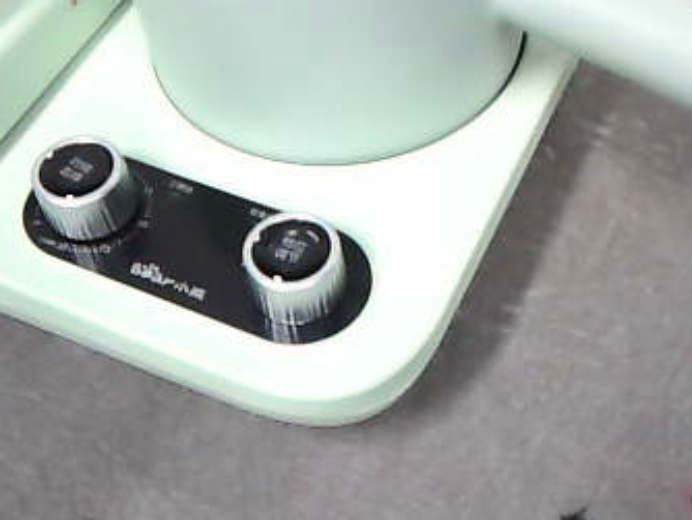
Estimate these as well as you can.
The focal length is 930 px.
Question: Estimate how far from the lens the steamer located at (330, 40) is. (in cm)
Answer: 30.4 cm

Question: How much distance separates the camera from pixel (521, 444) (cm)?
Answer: 34.3 cm

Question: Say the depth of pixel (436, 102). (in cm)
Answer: 34.0 cm

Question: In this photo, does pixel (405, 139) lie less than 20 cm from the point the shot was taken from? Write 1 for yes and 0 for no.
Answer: 0

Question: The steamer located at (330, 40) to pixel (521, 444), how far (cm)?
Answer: 16.0 cm

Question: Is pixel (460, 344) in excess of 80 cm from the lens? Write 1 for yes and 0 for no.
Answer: 0

